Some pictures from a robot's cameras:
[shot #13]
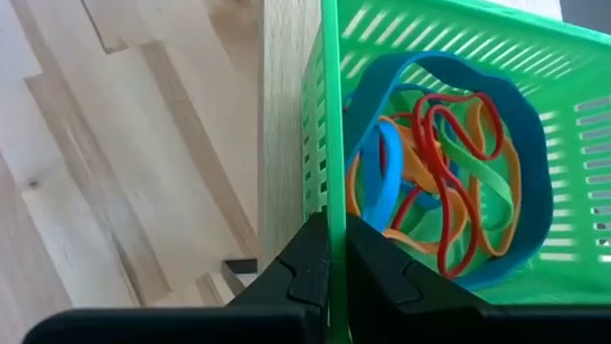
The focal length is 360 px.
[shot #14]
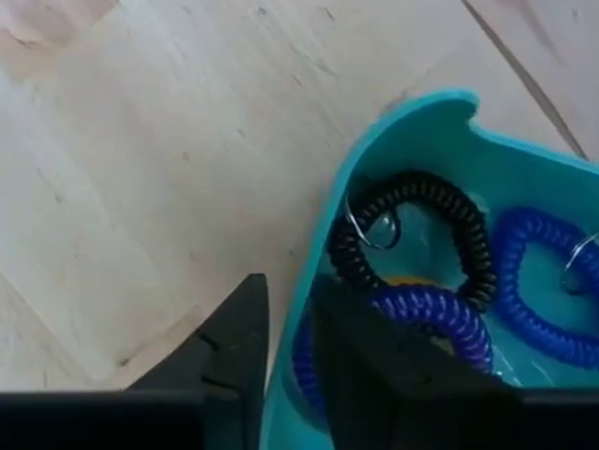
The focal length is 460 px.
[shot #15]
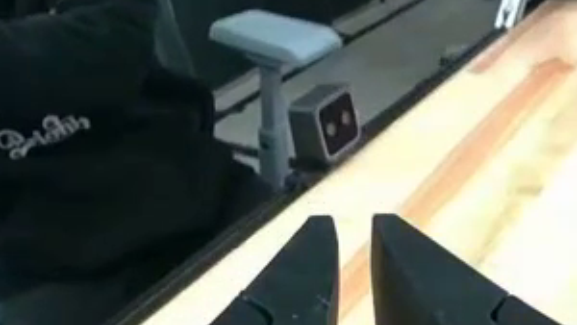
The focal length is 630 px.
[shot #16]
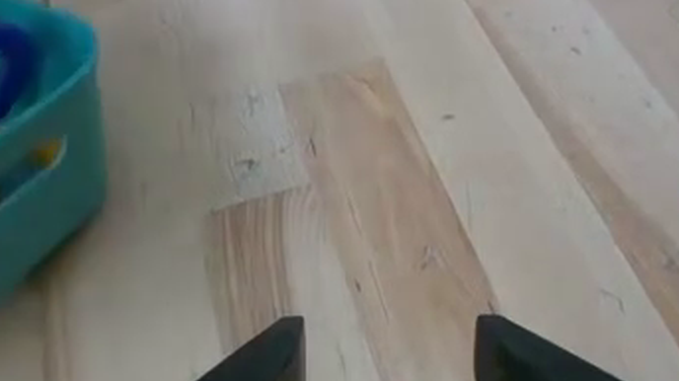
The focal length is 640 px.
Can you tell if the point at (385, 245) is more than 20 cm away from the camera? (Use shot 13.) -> no
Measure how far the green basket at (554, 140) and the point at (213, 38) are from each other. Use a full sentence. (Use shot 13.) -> In the real scene, the green basket at (554, 140) and the point at (213, 38) are separated by 26.3 cm, point to point.
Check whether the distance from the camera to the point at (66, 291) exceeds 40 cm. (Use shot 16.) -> no
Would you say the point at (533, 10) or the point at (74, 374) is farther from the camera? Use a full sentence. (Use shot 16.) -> Between the point at (533, 10) and the point at (74, 374), the more distant from the lens is the point at (533, 10).
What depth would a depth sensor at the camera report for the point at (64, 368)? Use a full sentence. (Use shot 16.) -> Relative to the camera, the point at (64, 368) sits at a depth of 19.6 cm.
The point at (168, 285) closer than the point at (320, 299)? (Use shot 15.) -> no
